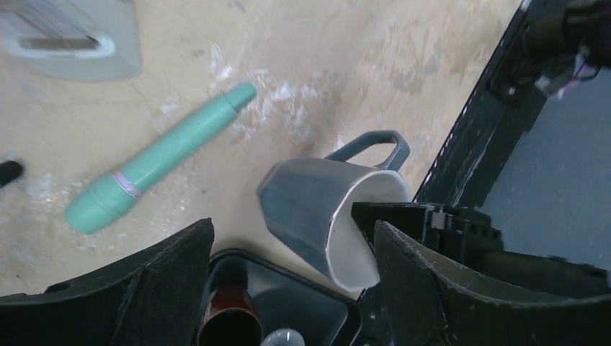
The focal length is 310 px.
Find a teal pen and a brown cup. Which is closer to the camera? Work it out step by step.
Teal pen: at (158, 166), depth ≈ 32.4 cm
Brown cup: at (228, 324), depth ≈ 37.1 cm
Depths: 32.4 < 37.1
Closer: teal pen
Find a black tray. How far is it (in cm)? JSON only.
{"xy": [303, 299], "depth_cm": 43.1}
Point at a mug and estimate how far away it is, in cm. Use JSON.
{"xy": [317, 205], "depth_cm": 20.1}
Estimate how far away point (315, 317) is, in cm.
44.0
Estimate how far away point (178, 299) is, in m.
0.11
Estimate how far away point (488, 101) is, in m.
0.46
